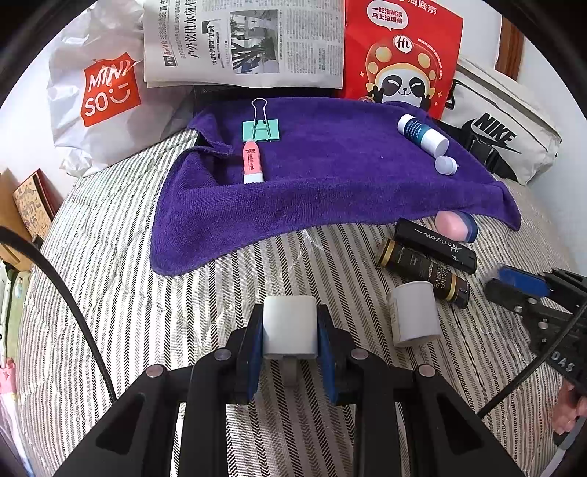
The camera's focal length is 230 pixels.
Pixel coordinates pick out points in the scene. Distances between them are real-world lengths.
Question: Straight-line distance, point [119, 203] to point [405, 396]?
Answer: Around 0.277m

Question: Determine whether point [104, 333] is positioned at a distance of less than 0.23m from the camera. (Y/N)
Answer: Y

Question: Can you tell how much farther the camera is from point [119, 203] than from point [341, 317]?
Answer: Around 0.061m

Question: between point [306, 351] and point [405, 396] which is further from camera
Answer: Point [306, 351]

